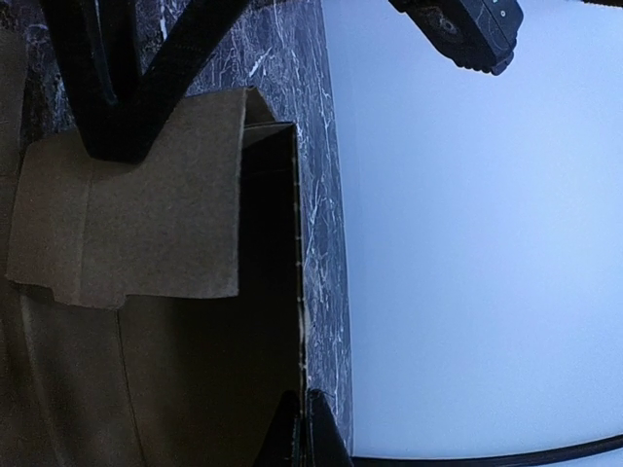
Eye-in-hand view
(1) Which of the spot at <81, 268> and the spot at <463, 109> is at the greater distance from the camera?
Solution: The spot at <463, 109>
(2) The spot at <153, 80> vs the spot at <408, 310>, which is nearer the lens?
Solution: The spot at <153, 80>
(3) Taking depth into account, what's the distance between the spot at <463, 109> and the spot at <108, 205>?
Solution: ~27.2 inches
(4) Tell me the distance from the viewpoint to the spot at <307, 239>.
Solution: ~17.0 inches
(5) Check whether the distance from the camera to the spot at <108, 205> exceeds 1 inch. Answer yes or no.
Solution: Yes
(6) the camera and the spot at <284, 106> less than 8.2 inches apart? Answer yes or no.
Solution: No
